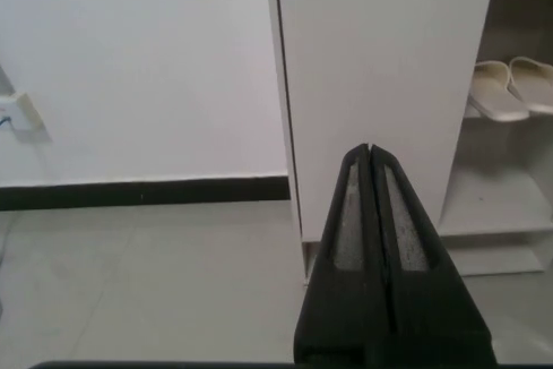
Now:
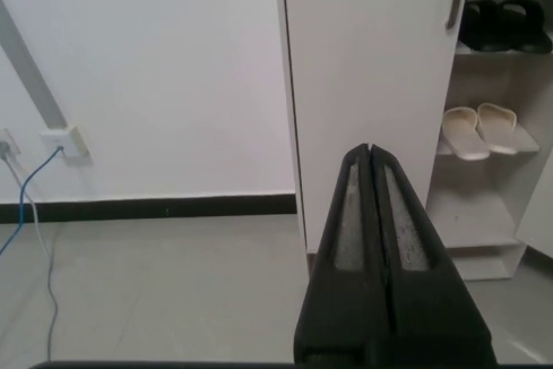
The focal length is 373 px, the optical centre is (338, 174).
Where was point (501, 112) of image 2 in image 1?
[537, 69]
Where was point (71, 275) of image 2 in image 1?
[23, 272]
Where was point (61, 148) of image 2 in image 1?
[8, 119]
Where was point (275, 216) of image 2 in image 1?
[266, 203]
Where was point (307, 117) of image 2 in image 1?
[299, 55]
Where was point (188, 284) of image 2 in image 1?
[162, 281]
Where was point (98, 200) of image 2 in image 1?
[60, 184]
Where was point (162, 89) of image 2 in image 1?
[126, 46]
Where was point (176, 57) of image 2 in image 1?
[142, 3]
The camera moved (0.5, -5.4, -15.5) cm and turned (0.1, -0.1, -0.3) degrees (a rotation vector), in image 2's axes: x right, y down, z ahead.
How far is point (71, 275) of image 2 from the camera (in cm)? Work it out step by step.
Same point in image 1: (23, 272)
Lens distortion: small
Without the rotation = (23, 272) rotated by (-0.1, 0.1, 0.3) degrees = (23, 271)
Parallax in x = 23 - 71 = -48 px
Pixels from centre = 23 - 338 = -315 px
Depth = (focal length · move right - pixels from centre · move ahead) / parallax = (373 · 0.5 - (-315) · (-15.5)) / (-48) = (186.5 - 4882.5) / (-48) = -4696 / (-48) = 97.8 cm
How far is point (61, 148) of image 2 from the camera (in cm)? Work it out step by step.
Same point in image 1: (8, 119)
Lens distortion: small
Without the rotation = (8, 119) rotated by (-0.1, 0.1, 0.3) degrees = (10, 118)
Parallax in x = 10 - 61 = -51 px
Pixels from centre = 10 - 338 = -328 px
Depth = (focal length · move right - pixels from centre · move ahead) / parallax = (373 · 0.5 - (-328) · (-15.5)) / (-51) = (186.5 - 5084) / (-51) = -4897.5 / (-51) = 96.0 cm
